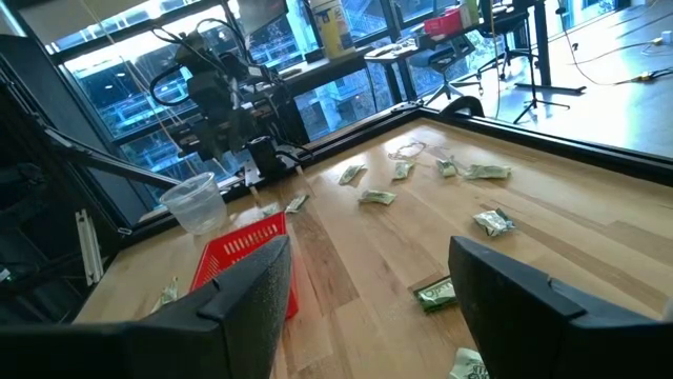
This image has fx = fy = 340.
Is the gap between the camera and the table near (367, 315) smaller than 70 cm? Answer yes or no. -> yes
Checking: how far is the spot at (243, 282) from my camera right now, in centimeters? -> The depth of the spot at (243, 282) is 7.3 cm.
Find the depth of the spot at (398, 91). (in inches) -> From the viewpoint of this photo, the spot at (398, 91) is 107.9 in away.
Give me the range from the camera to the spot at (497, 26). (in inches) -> The spot at (497, 26) lies at roughly 104.5 in from the camera.
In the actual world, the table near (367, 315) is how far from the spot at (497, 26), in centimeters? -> Measured point to point, the table near (367, 315) and the spot at (497, 26) are 296.9 cm apart.
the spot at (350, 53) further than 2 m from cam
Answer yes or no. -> no
